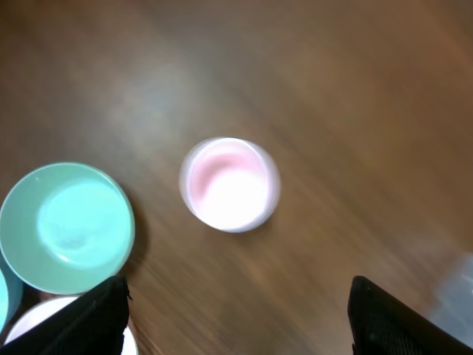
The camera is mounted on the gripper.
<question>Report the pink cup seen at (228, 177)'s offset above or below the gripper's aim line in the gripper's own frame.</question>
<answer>Down: 8.0 centimeters.</answer>
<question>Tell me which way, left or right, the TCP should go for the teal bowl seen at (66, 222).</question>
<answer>Left.</answer>
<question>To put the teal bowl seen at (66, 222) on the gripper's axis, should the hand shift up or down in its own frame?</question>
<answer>Down.</answer>
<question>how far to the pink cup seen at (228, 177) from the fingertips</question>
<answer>About 25.6 centimeters.</answer>
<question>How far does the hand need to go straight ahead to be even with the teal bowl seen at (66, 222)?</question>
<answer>About 20.5 centimeters.</answer>
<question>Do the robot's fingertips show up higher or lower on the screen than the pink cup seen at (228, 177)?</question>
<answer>Lower.</answer>
